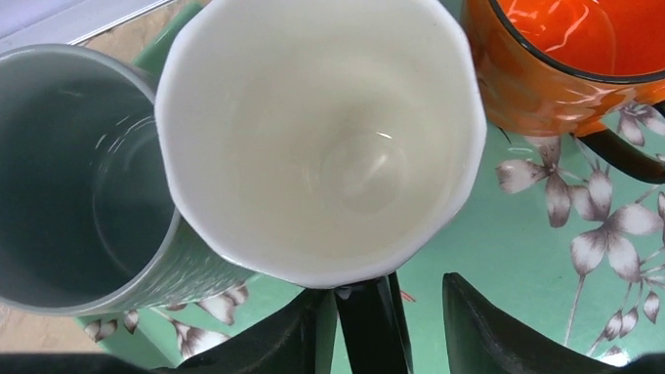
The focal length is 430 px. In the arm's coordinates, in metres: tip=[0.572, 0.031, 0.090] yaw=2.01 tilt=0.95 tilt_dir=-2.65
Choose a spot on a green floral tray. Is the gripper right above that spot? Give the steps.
Green floral tray: pixel (638, 269)
Where the gripper would land: (390, 280)
Error right in the picture ≈ 0.119 m
Error up in the picture ≈ 0.004 m
Picture right, in the arm's axes = (cos(yaw), sin(yaw)) = (cos(2.01), sin(2.01)) = (-0.425, 0.905)
Picture up, in the arm's axes = (-sin(yaw), cos(yaw)) = (-0.905, -0.425)
Move = error right * picture right + error up * picture up = 0.119 * (-0.425, 0.905) + 0.004 * (-0.905, -0.425) = (-0.054, 0.106) m
Goal = tip + move = (0.572, 0.031) + (-0.054, 0.106) = (0.518, 0.137) m
Distance to move = sqrt((-0.054)^2 + 0.106^2) = 0.119 m
Lined up (within 0.02 m)? 0.119 >= 0.02, so no
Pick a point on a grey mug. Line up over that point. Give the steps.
Grey mug: pixel (89, 249)
Where the gripper would land: (390, 280)
Error right in the picture ≈ -0.148 m
Error up in the picture ≈ 0.012 m
Picture right, in the arm's axes = (cos(yaw), sin(yaw)) = (cos(2.01), sin(2.01)) = (-0.425, 0.905)
Picture up, in the arm's axes = (-sin(yaw), cos(yaw)) = (-0.905, -0.425)
Move = error right * picture right + error up * picture up = -0.148 * (-0.425, 0.905) + 0.012 * (-0.905, -0.425) = (0.052, -0.139) m
Goal = tip + move = (0.572, 0.031) + (0.052, -0.139) = (0.624, -0.108) m
Distance to move = sqrt(0.052^2 + (-0.139)^2) = 0.148 m
Lined up before the move (within 0.02 m)? 0.148 >= 0.02, so no
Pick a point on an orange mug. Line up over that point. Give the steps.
Orange mug: pixel (577, 55)
Where the gripper would land: (390, 280)
Error right in the picture ≈ 0.087 m
Error up in the picture ≈ 0.107 m
Picture right, in the arm's axes = (cos(yaw), sin(yaw)) = (cos(2.01), sin(2.01)) = (-0.425, 0.905)
Picture up, in the arm's axes = (-sin(yaw), cos(yaw)) = (-0.905, -0.425)
Move = error right * picture right + error up * picture up = 0.087 * (-0.425, 0.905) + 0.107 * (-0.905, -0.425) = (-0.134, 0.033) m
Goal = tip + move = (0.572, 0.031) + (-0.134, 0.033) = (0.438, 0.064) m
Distance to move = sqrt((-0.134)^2 + 0.033^2) = 0.138 m
Lined up before the move (within 0.02 m)? 0.138 >= 0.02, so no
